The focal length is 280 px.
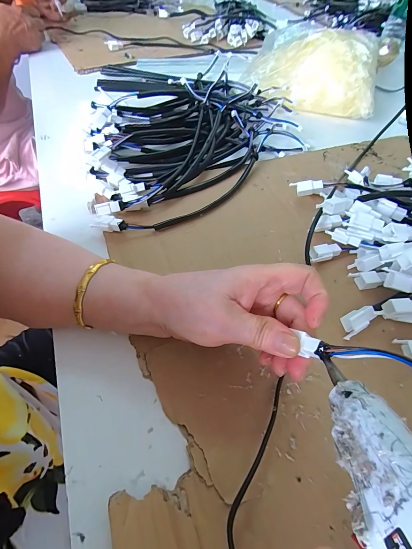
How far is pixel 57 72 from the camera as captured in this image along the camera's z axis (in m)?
0.61

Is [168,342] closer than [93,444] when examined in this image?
No

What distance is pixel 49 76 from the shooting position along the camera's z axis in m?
0.60

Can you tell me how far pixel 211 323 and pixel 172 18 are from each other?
1069 millimetres

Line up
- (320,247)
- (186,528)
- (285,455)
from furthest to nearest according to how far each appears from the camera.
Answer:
1. (320,247)
2. (285,455)
3. (186,528)

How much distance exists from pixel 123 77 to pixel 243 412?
65.1cm

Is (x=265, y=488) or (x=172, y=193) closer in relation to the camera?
(x=265, y=488)

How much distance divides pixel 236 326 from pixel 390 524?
108mm

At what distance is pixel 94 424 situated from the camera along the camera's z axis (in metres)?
0.21

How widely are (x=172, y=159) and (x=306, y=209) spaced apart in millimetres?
201

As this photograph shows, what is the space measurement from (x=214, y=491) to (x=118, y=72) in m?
0.71

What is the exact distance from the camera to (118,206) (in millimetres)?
319

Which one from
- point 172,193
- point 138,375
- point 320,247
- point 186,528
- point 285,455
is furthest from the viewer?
point 172,193

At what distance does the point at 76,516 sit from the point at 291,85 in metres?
0.65

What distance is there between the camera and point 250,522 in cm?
18.0

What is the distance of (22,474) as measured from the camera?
19.2cm

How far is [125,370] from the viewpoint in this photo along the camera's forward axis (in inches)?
9.33

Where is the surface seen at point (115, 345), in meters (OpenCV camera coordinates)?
(-0.079, 0.062, 0.248)

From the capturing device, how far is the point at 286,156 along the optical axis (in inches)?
17.17

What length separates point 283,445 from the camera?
20.5 centimetres

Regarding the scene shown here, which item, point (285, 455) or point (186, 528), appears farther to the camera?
point (285, 455)

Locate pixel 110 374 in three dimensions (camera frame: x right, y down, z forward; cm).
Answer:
(-7.9, 8.3, 23.5)

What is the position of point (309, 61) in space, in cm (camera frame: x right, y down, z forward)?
(18.9, -39.1, 52.1)
